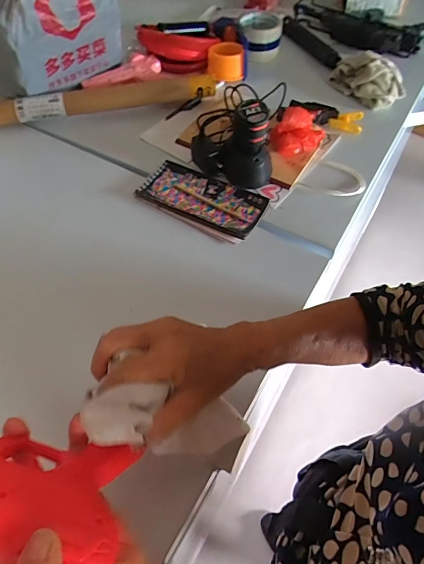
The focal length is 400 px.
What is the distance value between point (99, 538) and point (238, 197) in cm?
45.2

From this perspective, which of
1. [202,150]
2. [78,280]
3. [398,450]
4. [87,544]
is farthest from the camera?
[202,150]

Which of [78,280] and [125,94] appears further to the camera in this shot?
[125,94]

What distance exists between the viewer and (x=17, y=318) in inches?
19.27

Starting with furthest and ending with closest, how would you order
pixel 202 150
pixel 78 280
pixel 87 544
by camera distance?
pixel 202 150 → pixel 78 280 → pixel 87 544

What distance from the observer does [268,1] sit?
90.7cm

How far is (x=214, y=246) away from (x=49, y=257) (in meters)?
0.22

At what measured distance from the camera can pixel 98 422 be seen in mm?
265

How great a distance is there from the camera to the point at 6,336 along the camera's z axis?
478 millimetres

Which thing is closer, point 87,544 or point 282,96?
point 87,544

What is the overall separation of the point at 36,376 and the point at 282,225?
37.5 cm

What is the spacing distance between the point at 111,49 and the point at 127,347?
0.65m

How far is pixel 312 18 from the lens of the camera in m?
0.90

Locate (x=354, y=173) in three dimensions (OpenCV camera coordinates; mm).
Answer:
(221, -169, 621)

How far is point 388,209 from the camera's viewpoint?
1.61 meters

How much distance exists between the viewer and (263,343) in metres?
0.34

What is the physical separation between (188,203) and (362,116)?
13.82 inches

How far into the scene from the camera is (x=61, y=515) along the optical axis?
23.3 cm

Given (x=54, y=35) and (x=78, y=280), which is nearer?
(x=78, y=280)

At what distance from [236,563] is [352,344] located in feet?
3.30

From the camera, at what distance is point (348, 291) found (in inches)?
65.42

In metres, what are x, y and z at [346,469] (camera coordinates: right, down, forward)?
(0.139, 0.194, 0.414)

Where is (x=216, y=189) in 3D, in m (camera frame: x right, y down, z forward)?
(0.007, -0.136, 0.586)
